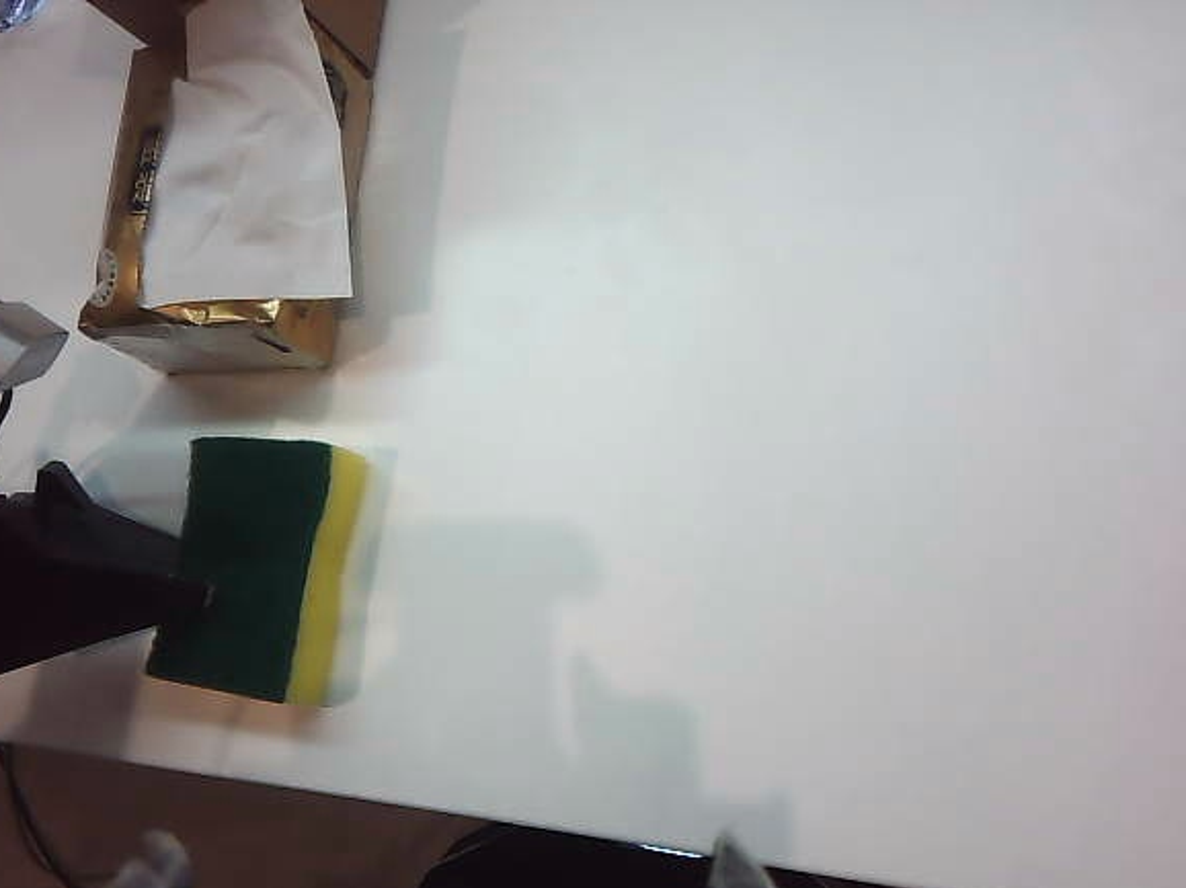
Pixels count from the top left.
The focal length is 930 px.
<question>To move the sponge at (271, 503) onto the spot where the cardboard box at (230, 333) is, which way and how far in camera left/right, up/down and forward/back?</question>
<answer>0.017 meters left, 0.069 meters up, 0.002 meters forward</answer>
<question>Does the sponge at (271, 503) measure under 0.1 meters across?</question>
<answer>Yes</answer>
